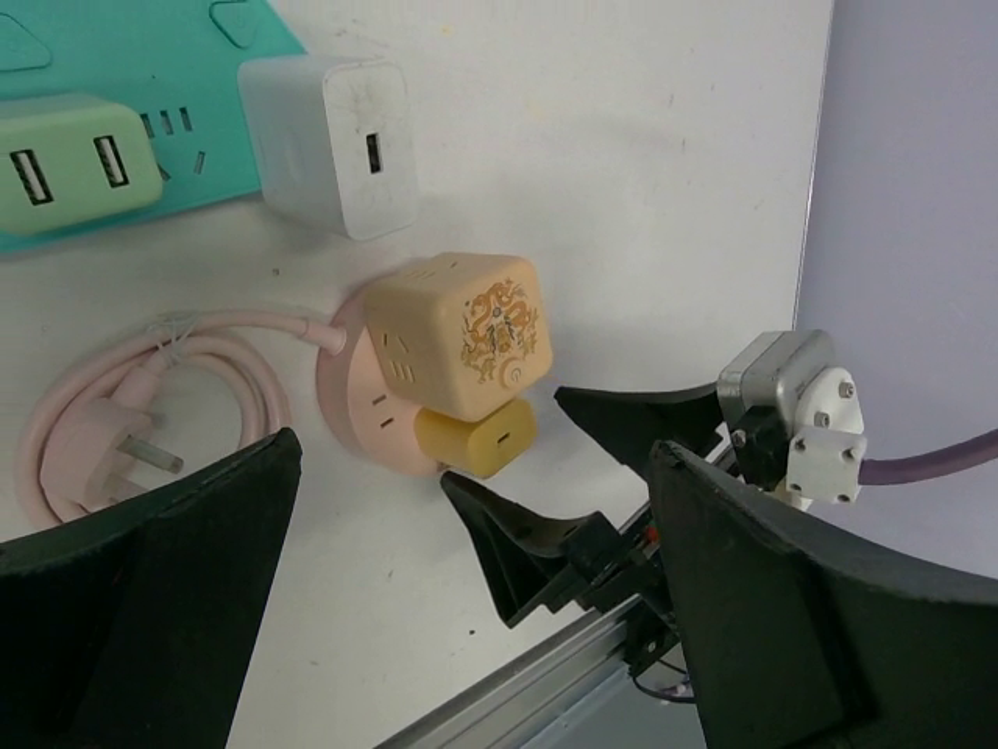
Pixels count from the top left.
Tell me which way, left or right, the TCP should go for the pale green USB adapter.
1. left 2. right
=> 1
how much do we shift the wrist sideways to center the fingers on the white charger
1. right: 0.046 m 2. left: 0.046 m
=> 2
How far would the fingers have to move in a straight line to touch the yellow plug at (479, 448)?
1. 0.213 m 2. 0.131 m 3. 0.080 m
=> 2
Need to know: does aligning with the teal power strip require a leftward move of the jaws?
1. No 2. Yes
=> 2
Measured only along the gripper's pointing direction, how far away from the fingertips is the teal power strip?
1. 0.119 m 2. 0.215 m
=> 1
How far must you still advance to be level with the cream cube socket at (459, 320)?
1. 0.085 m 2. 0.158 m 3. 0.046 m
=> 1
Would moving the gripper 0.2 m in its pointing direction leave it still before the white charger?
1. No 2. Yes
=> 1
